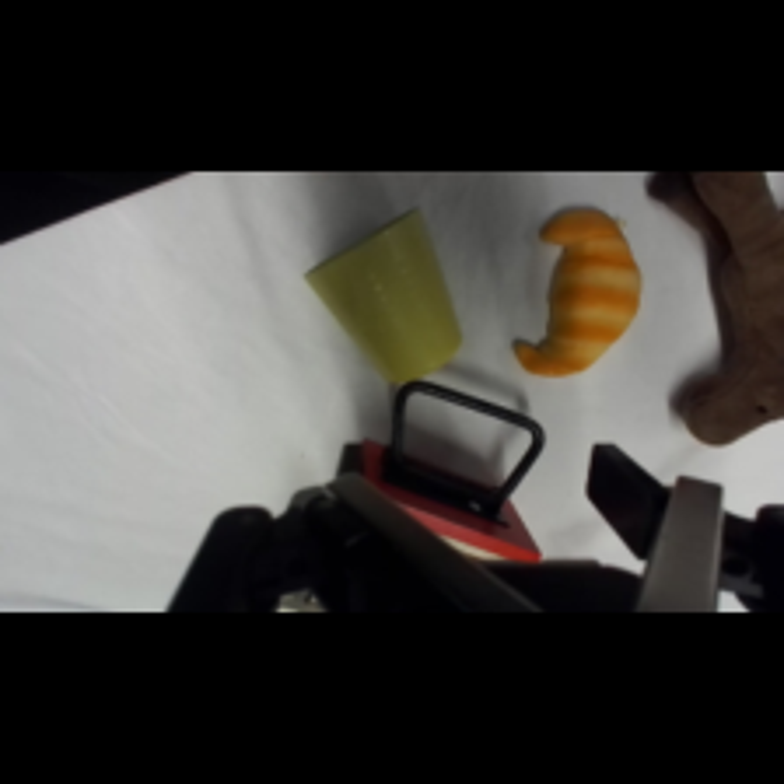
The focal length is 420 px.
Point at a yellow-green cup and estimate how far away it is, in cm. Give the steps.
Pixel: (390, 292)
Opposite edges: (360, 241), (435, 368)
Size in pixels = √((435 - 360)² + (368 - 241)²) = 147 px
Actual size ≈ 8.6 cm
Distance from the camera = focal length · actual size / size in pixels = 420 · 8.6 / 147 = 24.6 cm
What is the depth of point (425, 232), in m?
0.239
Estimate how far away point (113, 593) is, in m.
0.378
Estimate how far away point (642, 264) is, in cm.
29.0
